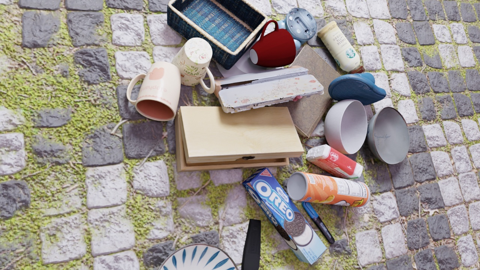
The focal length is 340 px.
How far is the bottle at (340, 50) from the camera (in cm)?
92.9
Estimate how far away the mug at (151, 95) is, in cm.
71.4
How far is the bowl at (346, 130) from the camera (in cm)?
85.5
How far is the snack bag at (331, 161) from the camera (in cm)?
82.6
